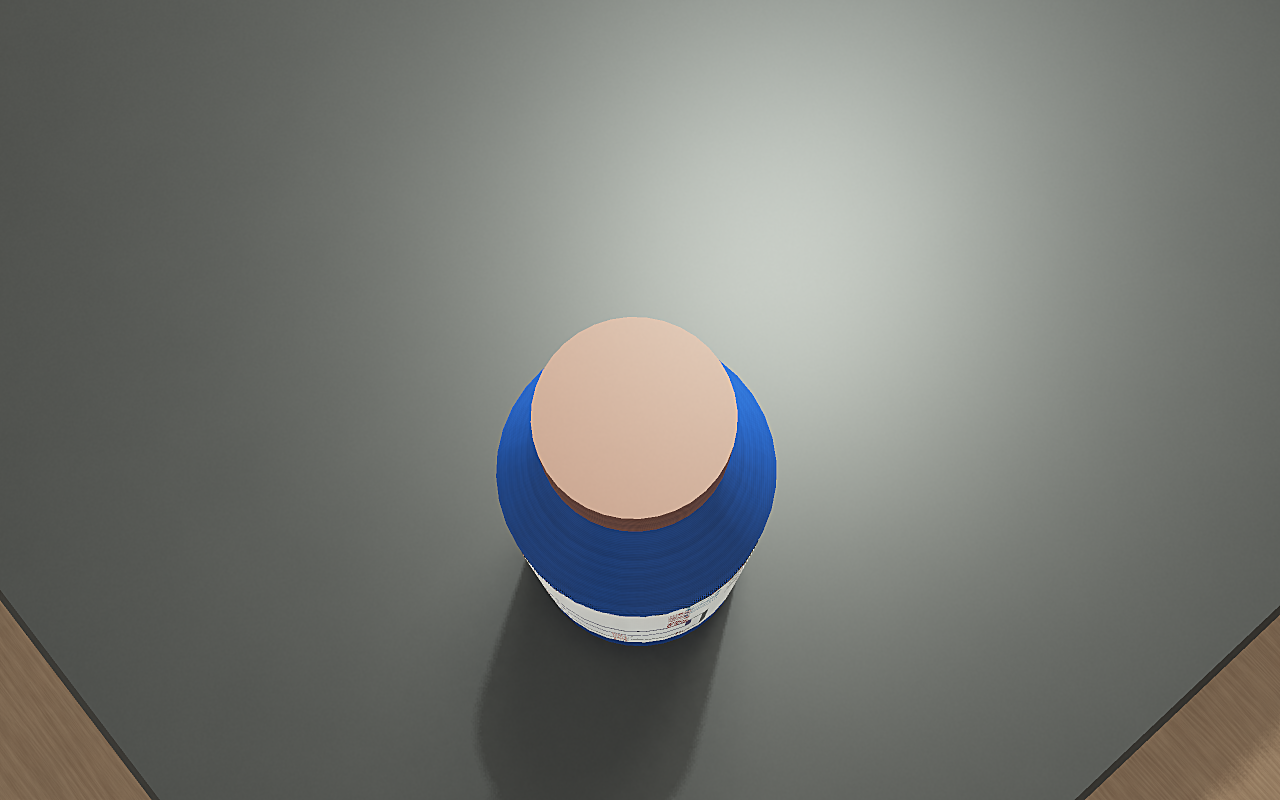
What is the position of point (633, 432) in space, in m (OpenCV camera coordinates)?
(-0.001, 0.005, 0.212)

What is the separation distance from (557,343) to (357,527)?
0.214 ft

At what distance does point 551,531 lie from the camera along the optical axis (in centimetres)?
23.8

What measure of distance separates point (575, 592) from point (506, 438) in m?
0.029

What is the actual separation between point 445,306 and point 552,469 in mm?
158

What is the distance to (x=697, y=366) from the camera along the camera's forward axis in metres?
0.214

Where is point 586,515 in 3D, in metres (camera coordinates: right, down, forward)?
(-0.008, 0.017, 0.218)

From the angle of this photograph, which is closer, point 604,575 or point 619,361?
point 619,361

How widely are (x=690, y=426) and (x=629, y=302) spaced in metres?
0.152

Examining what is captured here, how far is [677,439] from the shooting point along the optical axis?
8.34 inches

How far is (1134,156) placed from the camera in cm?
36.9

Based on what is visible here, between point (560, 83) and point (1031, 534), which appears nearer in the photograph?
point (1031, 534)

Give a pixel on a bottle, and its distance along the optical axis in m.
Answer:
[636, 479], 0.211 m

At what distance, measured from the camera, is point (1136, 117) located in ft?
1.219

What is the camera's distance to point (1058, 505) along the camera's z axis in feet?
1.146

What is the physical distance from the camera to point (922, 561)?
0.346m

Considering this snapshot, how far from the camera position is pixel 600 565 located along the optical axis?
9.34 inches
